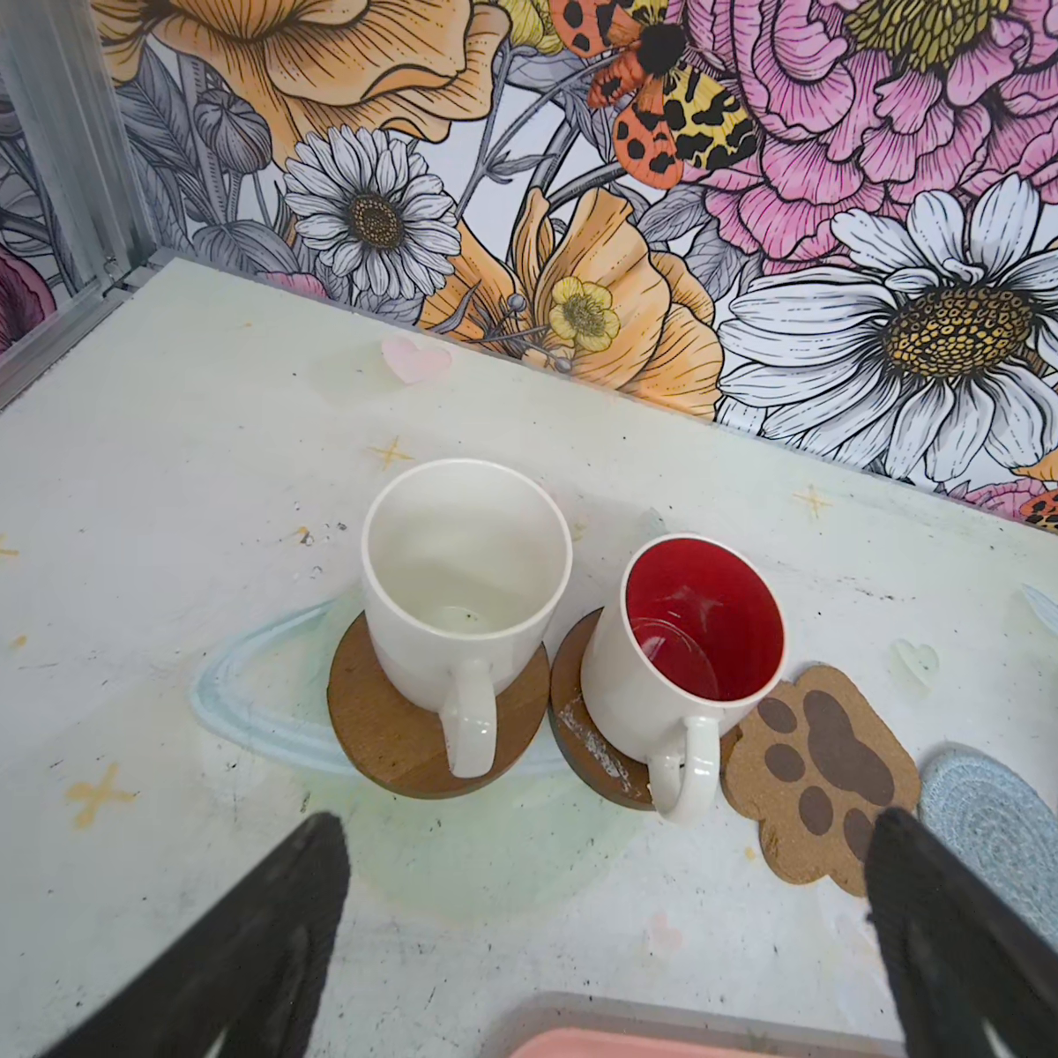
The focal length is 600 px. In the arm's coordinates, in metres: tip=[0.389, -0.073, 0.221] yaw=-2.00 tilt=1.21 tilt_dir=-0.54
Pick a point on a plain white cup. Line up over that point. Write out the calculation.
Plain white cup: pixel (465, 531)
Where the gripper would land: (461, 996)
Gap right in the image ~ -0.031 m
Gap up in the image ~ 0.157 m
Image right, in the arm's axes = (cos(yaw), sin(yaw)) = (cos(-2.00), sin(-2.00)) = (-0.416, -0.909)
Image up, in the arm's axes = (-sin(yaw), cos(yaw)) = (0.909, -0.416)
Move = gap right * image right + gap up * image up = -0.031 * (-0.416, -0.909) + 0.157 * (0.909, -0.416) = (0.156, -0.037) m
Target = tip + move = (0.389, -0.073) + (0.156, -0.037) = (0.545, -0.110) m
Length of the move = sqrt(0.156**2 + (-0.037)**2) = 0.160 m
Lined up before the move (within 0.02 m)? 0.160 >= 0.02, so no
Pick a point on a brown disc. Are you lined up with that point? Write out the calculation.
Brown disc: pixel (388, 733)
Where the gripper would land: (461, 996)
Gap right in the image ~ -0.050 m
Gap up in the image ~ 0.092 m
Image right, in the arm's axes = (cos(yaw), sin(yaw)) = (cos(-2.00), sin(-2.00)) = (-0.416, -0.909)
Image up, in the arm's axes = (-sin(yaw), cos(yaw)) = (0.909, -0.416)
Move = gap right * image right + gap up * image up = -0.050 * (-0.416, -0.909) + 0.092 * (0.909, -0.416) = (0.104, 0.007) m
Target = tip + move = (0.389, -0.073) + (0.104, 0.007) = (0.493, -0.066) m
Length of the move = sqrt(0.104**2 + 0.007**2) = 0.104 m
Lined up (within 0.02 m)? 0.104 >= 0.02, so no
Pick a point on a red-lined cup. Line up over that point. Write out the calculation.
Red-lined cup: pixel (694, 578)
Where the gripper would land: (461, 996)
Gap right in the image ~ 0.091 m
Gap up in the image ~ 0.164 m
Image right, in the arm's axes = (cos(yaw), sin(yaw)) = (cos(-2.00), sin(-2.00)) = (-0.416, -0.909)
Image up, in the arm's axes = (-sin(yaw), cos(yaw)) = (0.909, -0.416)
Move = gap right * image right + gap up * image up = 0.091 * (-0.416, -0.909) + 0.164 * (0.909, -0.416) = (0.111, -0.151) m
Target = tip + move = (0.389, -0.073) + (0.111, -0.151) = (0.500, -0.224) m
Length of the move = sqrt(0.111**2 + (-0.151)**2) = 0.187 m
Lined up before the move (within 0.02 m)? 0.187 >= 0.02, so no
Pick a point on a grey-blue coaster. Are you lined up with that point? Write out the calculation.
Grey-blue coaster: pixel (987, 817)
Where the gripper would land: (461, 996)
Gap right in the image ~ 0.297 m
Gap up in the image ~ 0.082 m
Image right, in the arm's axes = (cos(yaw), sin(yaw)) = (cos(-2.00), sin(-2.00)) = (-0.416, -0.909)
Image up, in the arm's axes = (-sin(yaw), cos(yaw)) = (0.909, -0.416)
Move = gap right * image right + gap up * image up = 0.297 * (-0.416, -0.909) + 0.082 * (0.909, -0.416) = (-0.049, -0.304) m
Target = tip + move = (0.389, -0.073) + (-0.049, -0.304) = (0.340, -0.377) m
Length of the move = sqrt((-0.049)**2 + (-0.304)**2) = 0.308 m
Lined up (within 0.02 m)? 0.308 >= 0.02, so no
